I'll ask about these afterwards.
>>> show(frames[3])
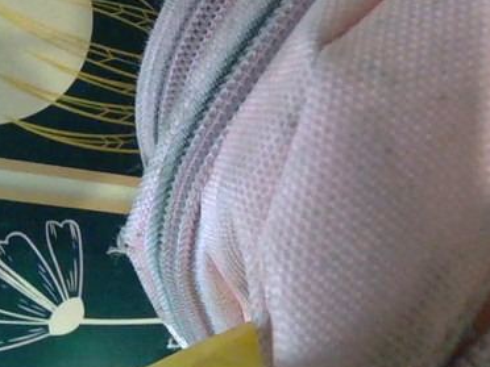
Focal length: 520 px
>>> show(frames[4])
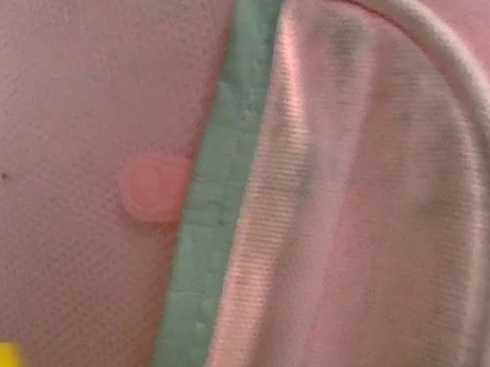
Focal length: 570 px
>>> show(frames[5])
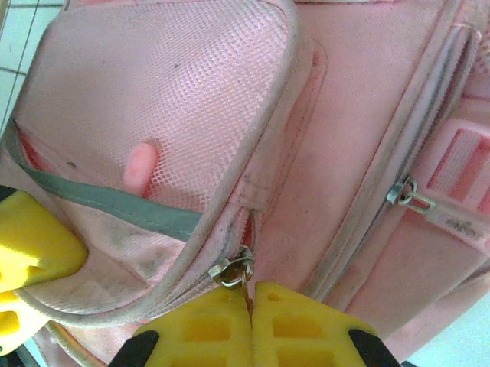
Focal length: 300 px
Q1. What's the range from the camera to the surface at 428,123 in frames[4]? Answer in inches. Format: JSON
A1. {"estimate_in": 3.4}

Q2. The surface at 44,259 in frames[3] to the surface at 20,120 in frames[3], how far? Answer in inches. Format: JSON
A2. {"estimate_in": 6.0}

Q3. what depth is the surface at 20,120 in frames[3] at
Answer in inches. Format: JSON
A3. {"estimate_in": 22.7}

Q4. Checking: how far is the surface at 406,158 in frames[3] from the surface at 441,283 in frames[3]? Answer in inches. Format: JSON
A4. {"estimate_in": 0.6}

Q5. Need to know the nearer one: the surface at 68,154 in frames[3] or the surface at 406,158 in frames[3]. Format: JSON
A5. {"estimate": "surface at 406,158 in frames[3]"}

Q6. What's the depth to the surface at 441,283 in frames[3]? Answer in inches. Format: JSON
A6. {"estimate_in": 2.4}

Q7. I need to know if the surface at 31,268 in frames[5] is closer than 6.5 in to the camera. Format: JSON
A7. {"estimate": true}

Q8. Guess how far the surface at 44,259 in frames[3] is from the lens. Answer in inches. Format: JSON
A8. {"estimate_in": 22.5}

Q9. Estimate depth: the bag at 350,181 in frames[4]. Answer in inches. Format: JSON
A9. {"estimate_in": 3.6}

